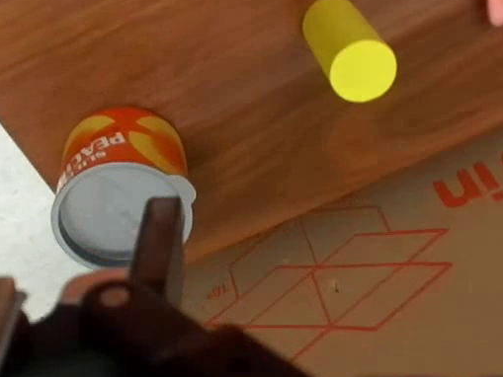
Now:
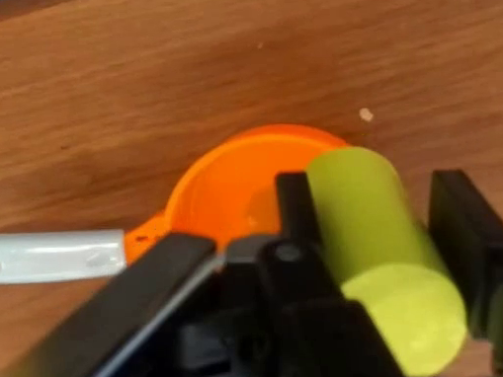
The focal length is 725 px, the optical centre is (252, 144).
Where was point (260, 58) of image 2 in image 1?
out of view
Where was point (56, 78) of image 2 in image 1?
out of view
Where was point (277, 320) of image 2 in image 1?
on the gripper
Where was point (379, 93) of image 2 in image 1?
out of view
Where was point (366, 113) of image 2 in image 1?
out of view
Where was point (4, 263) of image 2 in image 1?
out of view
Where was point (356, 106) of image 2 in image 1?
out of view
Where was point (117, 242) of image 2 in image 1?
out of view
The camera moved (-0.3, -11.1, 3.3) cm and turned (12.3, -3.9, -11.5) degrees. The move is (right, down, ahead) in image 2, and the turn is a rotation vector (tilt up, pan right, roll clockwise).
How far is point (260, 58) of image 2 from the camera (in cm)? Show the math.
Match in image 1: out of view, so can't triangulate
Estimated depth ≈ 28.3 cm
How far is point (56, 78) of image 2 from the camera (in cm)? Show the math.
Match in image 1: out of view, so can't triangulate
Estimated depth ≈ 28.8 cm
